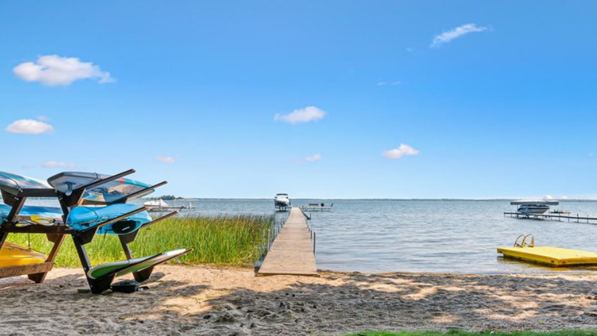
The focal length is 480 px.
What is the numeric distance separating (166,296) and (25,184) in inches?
110

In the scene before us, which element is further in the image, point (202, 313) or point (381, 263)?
point (381, 263)

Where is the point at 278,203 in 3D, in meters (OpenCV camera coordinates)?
(-2.45, 4.67, 60.47)

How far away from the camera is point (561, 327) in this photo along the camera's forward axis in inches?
201

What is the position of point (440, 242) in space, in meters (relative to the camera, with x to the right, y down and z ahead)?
(6.87, 3.61, 22.48)

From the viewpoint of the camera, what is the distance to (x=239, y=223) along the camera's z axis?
19.9 metres

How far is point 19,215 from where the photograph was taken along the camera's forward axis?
7.55m

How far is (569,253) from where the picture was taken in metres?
14.9

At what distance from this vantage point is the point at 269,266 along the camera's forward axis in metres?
10.7

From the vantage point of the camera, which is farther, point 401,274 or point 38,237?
point 38,237

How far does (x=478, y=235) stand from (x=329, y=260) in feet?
51.4

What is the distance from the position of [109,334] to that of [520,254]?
14.1 metres

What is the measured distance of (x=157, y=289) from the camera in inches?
308

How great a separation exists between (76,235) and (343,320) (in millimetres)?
4555

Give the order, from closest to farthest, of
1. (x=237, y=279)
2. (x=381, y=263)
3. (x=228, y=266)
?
(x=237, y=279), (x=228, y=266), (x=381, y=263)

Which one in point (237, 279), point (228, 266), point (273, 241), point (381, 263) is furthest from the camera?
point (273, 241)

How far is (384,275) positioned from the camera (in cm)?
1010

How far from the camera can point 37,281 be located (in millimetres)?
8477

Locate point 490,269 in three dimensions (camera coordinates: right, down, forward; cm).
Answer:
(559, 297, 1348)

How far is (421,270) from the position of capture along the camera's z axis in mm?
12843

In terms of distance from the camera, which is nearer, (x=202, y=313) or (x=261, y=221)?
(x=202, y=313)

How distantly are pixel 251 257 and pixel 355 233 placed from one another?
15.5 m

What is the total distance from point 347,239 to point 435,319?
17.6m
